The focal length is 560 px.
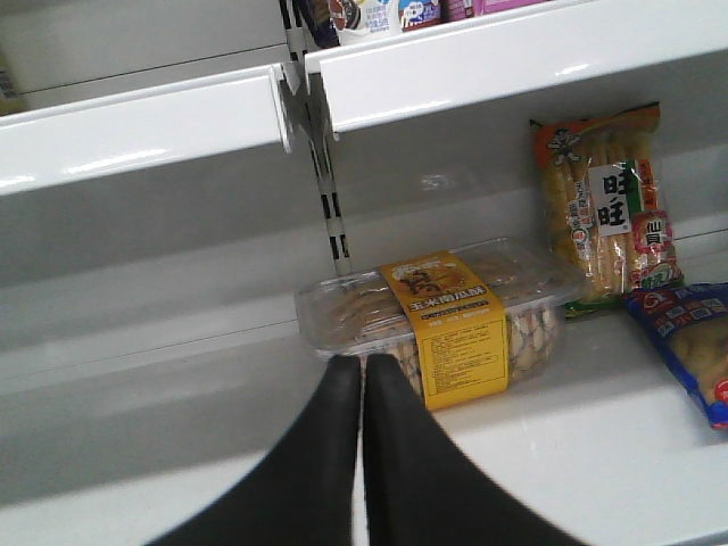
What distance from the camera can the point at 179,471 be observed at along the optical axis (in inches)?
18.05

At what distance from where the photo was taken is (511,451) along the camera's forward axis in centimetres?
40.0

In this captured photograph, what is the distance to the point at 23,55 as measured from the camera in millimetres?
543

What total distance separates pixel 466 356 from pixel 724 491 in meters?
0.185

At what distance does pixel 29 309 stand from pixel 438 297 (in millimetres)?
452

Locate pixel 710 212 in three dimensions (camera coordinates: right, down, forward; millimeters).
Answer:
(396, -47, 648)

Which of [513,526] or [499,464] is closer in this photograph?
[513,526]

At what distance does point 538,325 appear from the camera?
47.1 centimetres

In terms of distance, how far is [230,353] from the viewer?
629 mm

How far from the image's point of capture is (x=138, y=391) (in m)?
0.589

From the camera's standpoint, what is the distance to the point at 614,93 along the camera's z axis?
23.14 inches

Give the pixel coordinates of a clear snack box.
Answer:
[438,324]

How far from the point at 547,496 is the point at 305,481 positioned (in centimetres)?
33.8

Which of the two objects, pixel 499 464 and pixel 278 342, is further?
pixel 278 342

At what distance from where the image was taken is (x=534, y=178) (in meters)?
0.610

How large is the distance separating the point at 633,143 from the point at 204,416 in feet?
1.612

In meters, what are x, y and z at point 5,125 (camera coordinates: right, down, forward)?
(-0.156, -0.056, 0.246)

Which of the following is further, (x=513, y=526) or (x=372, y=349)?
(x=372, y=349)
